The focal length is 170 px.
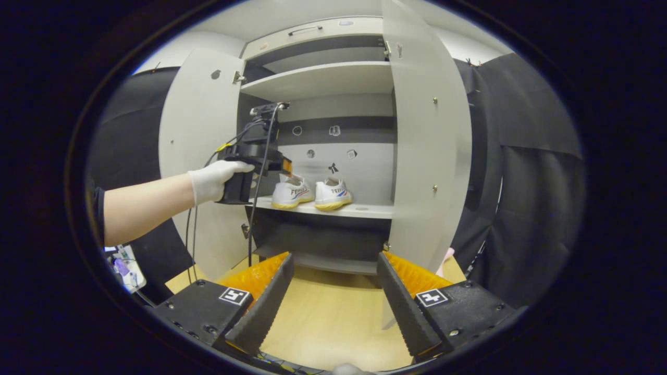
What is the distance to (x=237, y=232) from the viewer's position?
0.456m

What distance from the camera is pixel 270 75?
0.500m

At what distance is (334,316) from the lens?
1.187 feet

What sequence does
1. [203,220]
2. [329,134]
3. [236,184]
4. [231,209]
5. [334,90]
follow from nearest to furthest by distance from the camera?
1. [236,184]
2. [203,220]
3. [231,209]
4. [334,90]
5. [329,134]

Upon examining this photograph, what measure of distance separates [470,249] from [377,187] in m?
0.932

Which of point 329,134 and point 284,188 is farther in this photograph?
point 329,134

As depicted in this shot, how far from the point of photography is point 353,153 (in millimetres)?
648

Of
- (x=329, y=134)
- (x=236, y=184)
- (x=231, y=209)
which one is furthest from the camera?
(x=329, y=134)

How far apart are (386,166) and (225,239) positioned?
64.4 centimetres

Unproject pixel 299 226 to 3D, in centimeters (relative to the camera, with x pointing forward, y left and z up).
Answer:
(69.6, 15.3, -17.4)

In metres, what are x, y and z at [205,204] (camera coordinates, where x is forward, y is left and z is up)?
(0.340, 0.343, -0.039)

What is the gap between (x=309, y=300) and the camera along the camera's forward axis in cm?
42.7

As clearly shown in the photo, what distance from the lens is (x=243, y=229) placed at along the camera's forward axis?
18.88 inches

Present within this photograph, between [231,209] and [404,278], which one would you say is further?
[231,209]

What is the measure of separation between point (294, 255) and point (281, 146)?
1.714 ft

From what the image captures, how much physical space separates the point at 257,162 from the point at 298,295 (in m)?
0.489

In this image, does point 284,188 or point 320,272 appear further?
point 320,272

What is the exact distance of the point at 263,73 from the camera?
1.492 ft

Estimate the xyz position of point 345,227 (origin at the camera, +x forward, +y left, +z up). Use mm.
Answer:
(693, -44, -174)

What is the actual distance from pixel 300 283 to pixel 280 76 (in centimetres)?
77.8

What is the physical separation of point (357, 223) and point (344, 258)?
0.738ft

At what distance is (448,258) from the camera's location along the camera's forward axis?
24.10 inches

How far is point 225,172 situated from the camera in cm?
22.9
